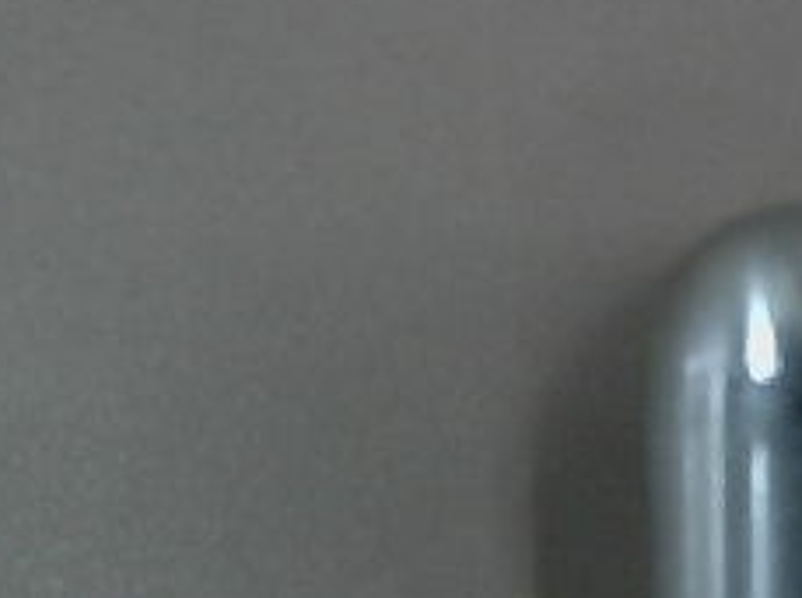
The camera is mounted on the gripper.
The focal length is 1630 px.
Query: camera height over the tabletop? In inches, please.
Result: approx. 5.0 inches
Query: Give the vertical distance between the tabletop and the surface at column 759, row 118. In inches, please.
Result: approx. 0.0 inches
